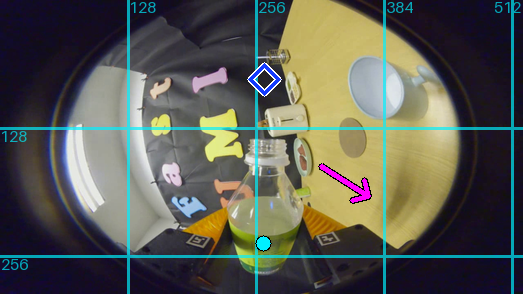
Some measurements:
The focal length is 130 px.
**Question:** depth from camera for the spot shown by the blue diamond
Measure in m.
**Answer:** I'd estimate 0.742 metres.

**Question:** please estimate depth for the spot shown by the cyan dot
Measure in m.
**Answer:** 0.081 metres.

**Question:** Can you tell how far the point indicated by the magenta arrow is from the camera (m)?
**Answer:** The camera is 0.235 metres from the point indicated by the magenta arrow.

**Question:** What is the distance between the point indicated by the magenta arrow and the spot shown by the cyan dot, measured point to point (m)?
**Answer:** Somewhere around 0.309 metres.

